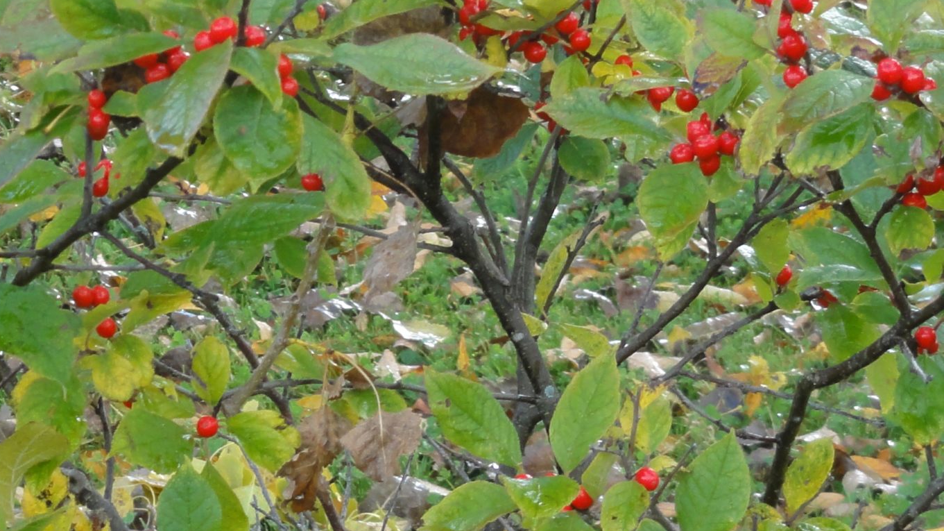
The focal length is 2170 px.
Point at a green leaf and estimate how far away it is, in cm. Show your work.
Position in the image: (417, 65)
Edges: (340, 55), (492, 73)
Apparent size = √((492 − 340)² + (73 − 55)²) = 153 px
Actual size ≈ 6.1 cm
Depth = focal length × actual size / apparent size = 2170 × 6.1 / 153 = 86.5 cm
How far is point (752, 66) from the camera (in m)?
0.998
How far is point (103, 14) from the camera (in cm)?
86.3
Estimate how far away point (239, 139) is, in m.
0.853
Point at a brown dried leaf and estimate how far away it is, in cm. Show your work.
Position in the image: (383, 442)
Edges: (354, 463), (423, 416)
Apparent size = √((423 − 354)² + (463 − 416)²) = 83 px
Actual size ≈ 4.3 cm
Depth = focal length × actual size / apparent size = 2170 × 4.3 / 83 = 112.4 cm
